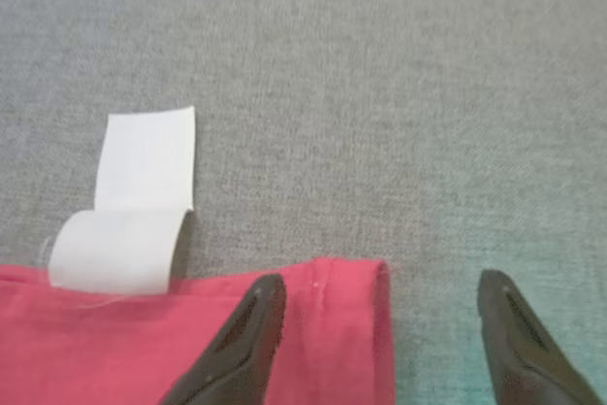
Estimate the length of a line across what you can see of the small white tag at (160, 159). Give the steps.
Actual span ≈ 2.6 cm
Opposite edges: (100, 159), (194, 159)
Span in pixels = 194 − 100 = 94 px
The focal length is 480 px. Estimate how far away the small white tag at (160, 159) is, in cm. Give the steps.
Depth = focal length × actual span ÷ span in pixels = 480 × 2.6 ÷ 94 = 13.3 cm
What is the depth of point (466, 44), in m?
0.161
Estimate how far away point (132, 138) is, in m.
0.133
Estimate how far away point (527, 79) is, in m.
0.156
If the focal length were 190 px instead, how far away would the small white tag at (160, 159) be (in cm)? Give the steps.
Depth = focal length × actual span ÷ span in pixels = 190 × 2.6 ÷ 94 = 5.3 cm
